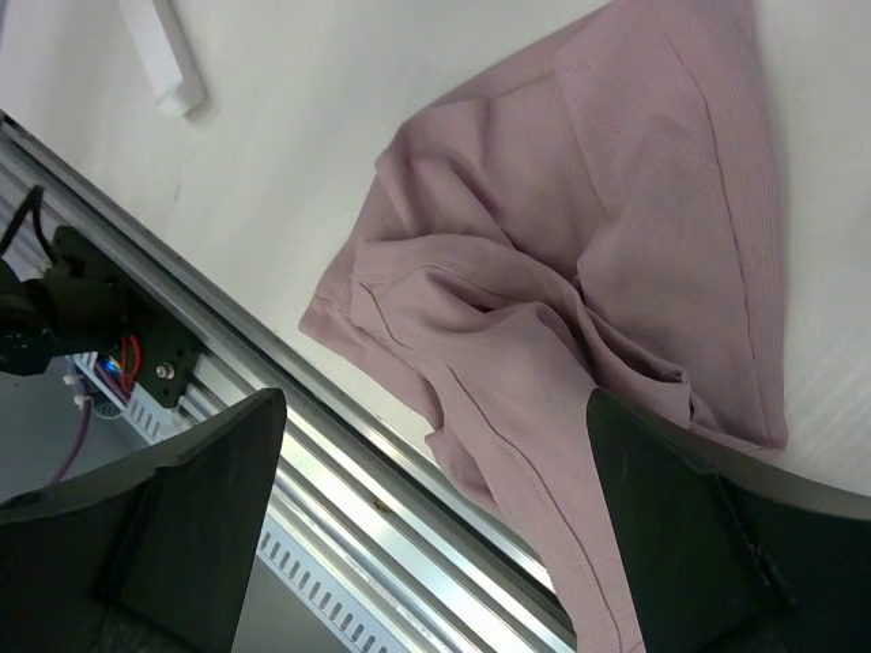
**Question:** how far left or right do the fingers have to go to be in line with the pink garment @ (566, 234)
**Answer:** 7.0 cm to the right

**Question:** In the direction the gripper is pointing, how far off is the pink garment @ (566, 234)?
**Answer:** around 14.3 cm

